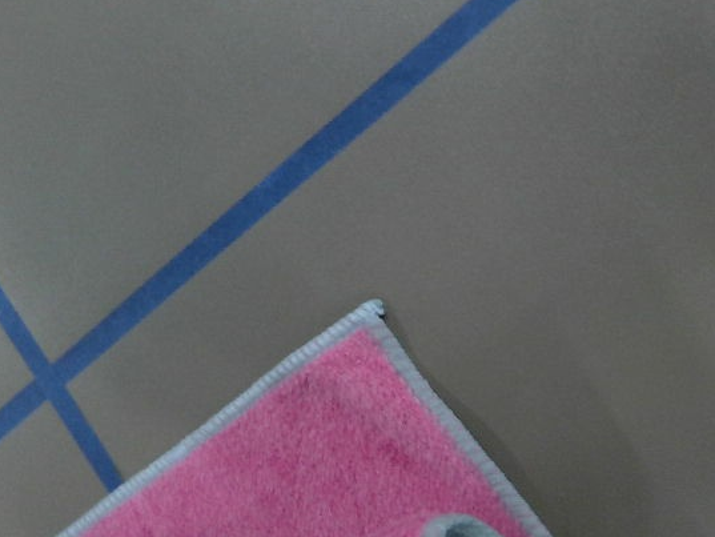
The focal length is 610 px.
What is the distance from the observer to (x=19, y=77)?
243mm

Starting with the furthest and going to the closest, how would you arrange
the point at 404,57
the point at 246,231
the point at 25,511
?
the point at 25,511 > the point at 246,231 > the point at 404,57

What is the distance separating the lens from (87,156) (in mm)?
237

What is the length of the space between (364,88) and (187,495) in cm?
16.4

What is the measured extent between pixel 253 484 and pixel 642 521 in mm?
133

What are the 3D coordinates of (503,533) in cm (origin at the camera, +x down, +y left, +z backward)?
(8.6, -4.7, -19.9)

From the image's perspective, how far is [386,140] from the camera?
202 millimetres

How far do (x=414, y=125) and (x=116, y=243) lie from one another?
12.2 centimetres

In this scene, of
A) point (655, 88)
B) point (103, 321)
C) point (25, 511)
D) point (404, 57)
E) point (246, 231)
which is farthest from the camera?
point (25, 511)

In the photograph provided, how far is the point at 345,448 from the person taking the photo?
21.6cm

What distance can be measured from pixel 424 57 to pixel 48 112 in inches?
5.84

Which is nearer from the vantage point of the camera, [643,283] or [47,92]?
[643,283]

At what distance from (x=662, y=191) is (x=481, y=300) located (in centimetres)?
6.3

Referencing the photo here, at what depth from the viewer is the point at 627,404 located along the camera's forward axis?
0.188 meters

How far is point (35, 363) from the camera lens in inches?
9.97

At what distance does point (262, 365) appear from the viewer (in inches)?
8.84

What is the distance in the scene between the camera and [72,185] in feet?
0.789

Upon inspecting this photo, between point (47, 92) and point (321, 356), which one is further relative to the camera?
point (47, 92)

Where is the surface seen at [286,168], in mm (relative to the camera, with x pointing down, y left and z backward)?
(-35, 24, -214)

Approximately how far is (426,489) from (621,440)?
0.064 metres

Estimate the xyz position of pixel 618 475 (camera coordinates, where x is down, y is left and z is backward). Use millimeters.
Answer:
(65, -82, -191)

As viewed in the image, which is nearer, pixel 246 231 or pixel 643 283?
pixel 643 283

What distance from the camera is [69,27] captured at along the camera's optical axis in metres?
0.234
